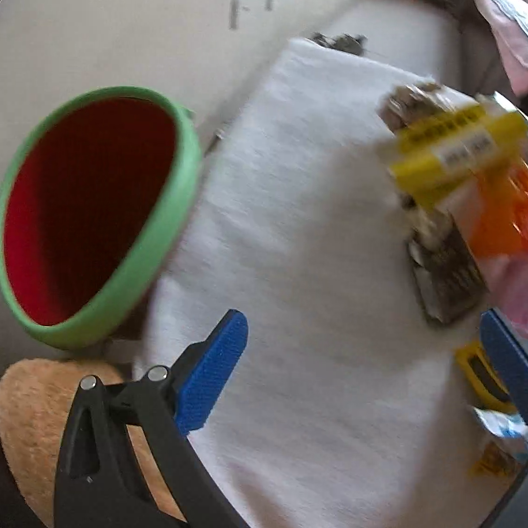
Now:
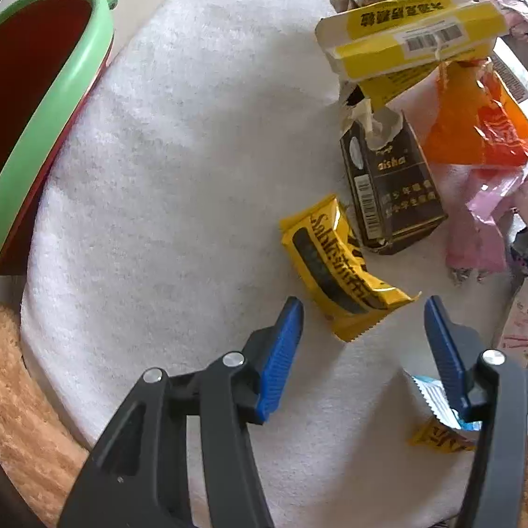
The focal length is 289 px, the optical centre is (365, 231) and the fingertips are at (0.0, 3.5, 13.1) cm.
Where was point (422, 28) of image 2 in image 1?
[458, 144]
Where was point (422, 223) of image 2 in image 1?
[470, 300]
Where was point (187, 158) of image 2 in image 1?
[284, 260]
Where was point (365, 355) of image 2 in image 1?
[429, 404]
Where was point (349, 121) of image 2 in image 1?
[407, 225]
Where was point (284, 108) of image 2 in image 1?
[354, 216]
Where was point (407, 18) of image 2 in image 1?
[445, 131]
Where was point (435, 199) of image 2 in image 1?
[481, 283]
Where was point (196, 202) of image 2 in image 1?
[295, 295]
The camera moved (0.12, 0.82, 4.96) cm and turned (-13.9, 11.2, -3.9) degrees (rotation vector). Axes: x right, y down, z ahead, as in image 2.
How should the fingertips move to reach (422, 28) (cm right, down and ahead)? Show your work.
Match in image 1: (458, 144)
Lens distortion: too large to triangulate
Estimated depth ~ 12.9 cm
Right of the camera ~ 3.2 cm
Down from the camera ~ -11.3 cm
Offset = (right, down, depth) - fingertips = (3.2, -11.3, 12.9) - (0.0, 3.5, 13.1) = (3.2, -14.8, -0.2) cm
Between the fingers? no
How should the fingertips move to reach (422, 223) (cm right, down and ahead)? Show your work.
Match in image 1: (470, 300)
Lens distortion: too large to triangulate
Estimated depth ~ 15.9 cm
Right of the camera = (x - centre x) * depth / focal length = (422 - 365) * 15.9 / 289 = 3.1 cm
Down from the camera = (y - centre y) * depth / focal length = (223 - 231) * 15.9 / 289 = -0.4 cm
Offset = (right, down, depth) - fingertips = (3.1, -0.4, 15.9) - (0.0, 3.5, 13.1) = (3.1, -3.9, 2.8) cm
Between the fingers? no
